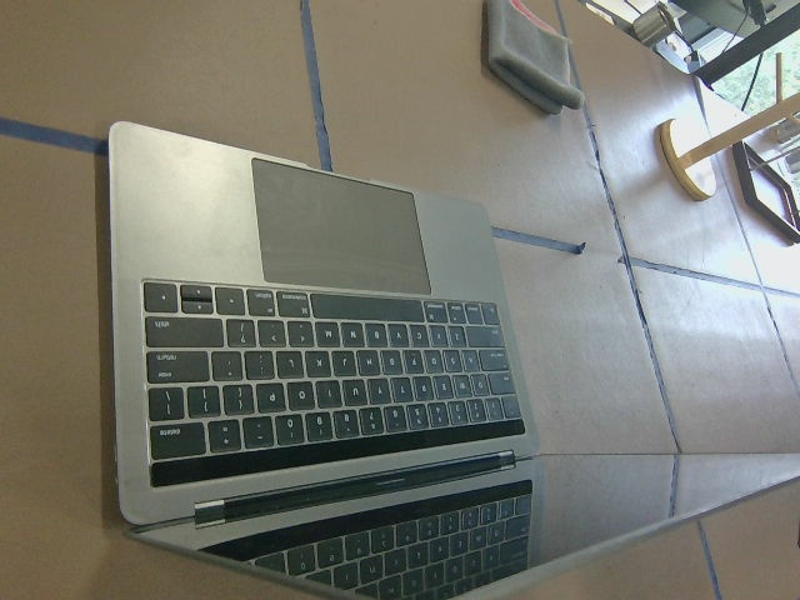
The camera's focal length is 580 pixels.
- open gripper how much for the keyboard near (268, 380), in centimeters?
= 10.4
